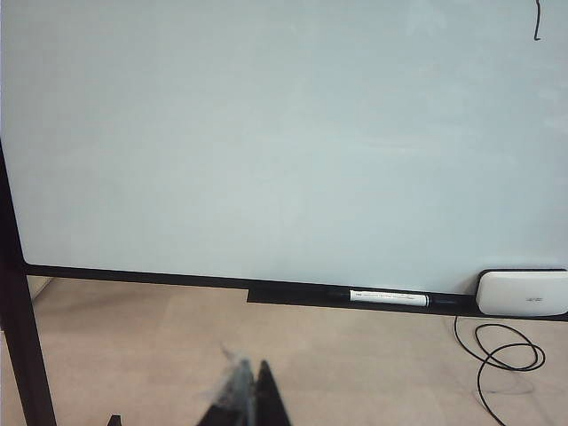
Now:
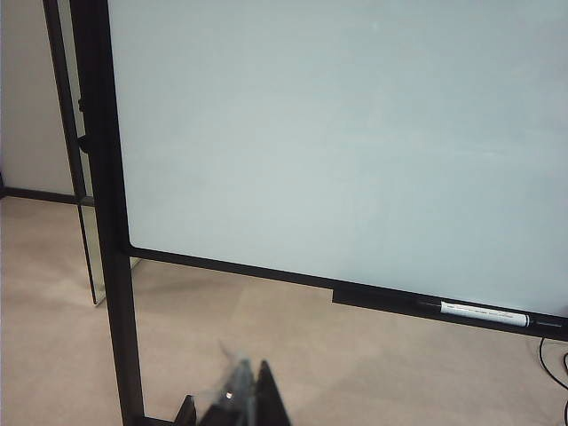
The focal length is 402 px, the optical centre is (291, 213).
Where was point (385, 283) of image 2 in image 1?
[298, 278]
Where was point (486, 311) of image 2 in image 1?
[390, 295]
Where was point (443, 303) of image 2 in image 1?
[351, 292]
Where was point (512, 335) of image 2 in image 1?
[426, 316]
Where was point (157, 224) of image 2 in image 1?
[54, 238]
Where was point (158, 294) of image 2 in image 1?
[75, 313]
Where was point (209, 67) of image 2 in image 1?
[97, 68]
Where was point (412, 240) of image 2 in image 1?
[319, 234]
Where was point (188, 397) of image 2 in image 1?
[115, 417]
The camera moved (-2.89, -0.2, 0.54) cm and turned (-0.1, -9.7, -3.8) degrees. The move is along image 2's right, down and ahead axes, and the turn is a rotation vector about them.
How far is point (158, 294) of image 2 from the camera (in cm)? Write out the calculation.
In image 1: (75, 313)
Lens distortion: small
Corrected for the turn = (75, 313) rotated by (0.1, 9.7, 3.8) degrees = (151, 294)
Parallax in x = 151 − 158 = -7 px, too small to triangulate
Depth ≈ 158.6 cm
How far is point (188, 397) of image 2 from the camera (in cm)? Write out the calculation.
In image 1: (115, 417)
Lens distortion: small
Corrected for the turn = (115, 417) rotated by (0.1, 9.7, 3.8) degrees = (179, 395)
Parallax in x = 179 − 188 = -9 px, too small to triangulate
Depth ≈ 106.2 cm
